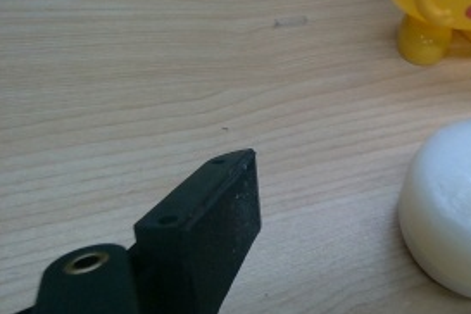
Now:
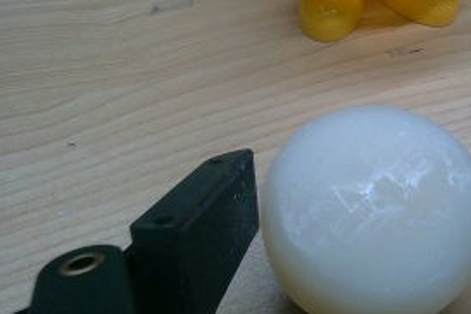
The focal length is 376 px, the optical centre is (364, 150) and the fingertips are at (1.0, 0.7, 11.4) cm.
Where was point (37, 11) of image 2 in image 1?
[183, 17]
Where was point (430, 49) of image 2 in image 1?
out of view
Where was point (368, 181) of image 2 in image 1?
out of view
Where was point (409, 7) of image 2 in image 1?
out of view
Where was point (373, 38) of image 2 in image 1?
[460, 66]
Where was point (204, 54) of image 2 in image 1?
[322, 65]
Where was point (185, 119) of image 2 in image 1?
[313, 118]
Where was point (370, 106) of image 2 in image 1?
out of view
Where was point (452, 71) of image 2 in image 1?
out of view
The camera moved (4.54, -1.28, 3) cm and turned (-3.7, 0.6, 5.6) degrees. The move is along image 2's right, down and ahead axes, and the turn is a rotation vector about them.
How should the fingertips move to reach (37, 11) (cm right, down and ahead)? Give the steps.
Match in image 1: (183, 17)
Lens distortion: small
Without the rotation = (183, 17) rotated by (3.7, -0.6, -5.6) degrees = (160, 8)
Parallax in x = 160 - 37 = 123 px
Pixels from centre = 160 - 364 = -204 px
Depth = (focal length * move right - pixels from centre * move ahead) / parallax = (376 * 4.54 - (-204) * 3) / 123 = (1707.04 - (-612)) / 123 = 2319.04 / 123 = 18.9 cm
Right of the camera ~ -16.6 cm
Down from the camera ~ -7.1 cm
From the fingertips = (right, down, depth) - fingertips = (-16.6, -7.1, 18.9) - (1.0, 0.7, 11.4) = (-17.6, -7.8, 7.5) cm
Is that point where the fingertips would close? no
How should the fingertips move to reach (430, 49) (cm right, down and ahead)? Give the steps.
Match in image 1: out of view, so can't triangulate
Estimated depth ~ 19.5 cm
Right of the camera = (x - centre x) * depth / focal length = (430 - 364) * 19.5 / 376 = 3.4 cm
Down from the camera = (y - centre y) * depth / focal length = (49 - 150) * 19.5 / 376 = -5.2 cm
From the fingertips = (right, down, depth) - fingertips = (3.4, -5.2, 19.5) - (1.0, 0.7, 11.4) = (2.4, -5.9, 8.1) cm
Is that point where the fingertips would close? no
